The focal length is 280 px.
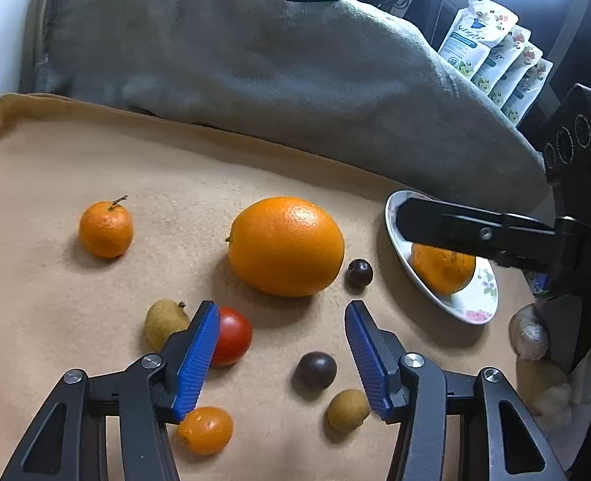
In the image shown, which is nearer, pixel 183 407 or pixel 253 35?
pixel 183 407

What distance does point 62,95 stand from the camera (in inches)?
7.23

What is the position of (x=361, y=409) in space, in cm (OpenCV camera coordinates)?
(3.8, 9.5, 13.5)

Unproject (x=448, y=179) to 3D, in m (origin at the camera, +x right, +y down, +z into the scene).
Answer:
(0.218, -0.085, 0.349)

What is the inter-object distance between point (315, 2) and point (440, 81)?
15.3 centimetres

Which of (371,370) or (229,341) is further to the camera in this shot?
(229,341)

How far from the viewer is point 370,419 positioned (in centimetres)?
15.3

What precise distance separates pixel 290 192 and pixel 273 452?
0.22 meters

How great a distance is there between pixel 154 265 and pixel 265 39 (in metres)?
0.20

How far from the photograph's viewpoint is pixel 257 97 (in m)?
0.23

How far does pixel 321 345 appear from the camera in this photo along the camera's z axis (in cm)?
17.8

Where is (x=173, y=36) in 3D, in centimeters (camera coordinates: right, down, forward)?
(-10.6, -18.0, 18.3)

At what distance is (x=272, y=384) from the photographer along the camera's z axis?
148 millimetres

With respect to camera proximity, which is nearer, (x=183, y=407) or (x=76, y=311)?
(x=183, y=407)

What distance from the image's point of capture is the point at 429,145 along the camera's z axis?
0.30 meters

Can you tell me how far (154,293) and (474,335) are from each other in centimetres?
30.5

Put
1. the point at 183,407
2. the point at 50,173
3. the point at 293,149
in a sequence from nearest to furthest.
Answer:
the point at 183,407 < the point at 50,173 < the point at 293,149

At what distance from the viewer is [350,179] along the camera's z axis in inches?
12.12

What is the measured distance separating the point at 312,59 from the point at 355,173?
5.42 inches

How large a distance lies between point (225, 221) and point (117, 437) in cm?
16.6

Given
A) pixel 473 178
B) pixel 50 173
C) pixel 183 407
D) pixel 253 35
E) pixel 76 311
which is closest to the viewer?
pixel 183 407

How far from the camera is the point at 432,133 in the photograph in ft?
0.93

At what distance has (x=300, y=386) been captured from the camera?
0.15 meters
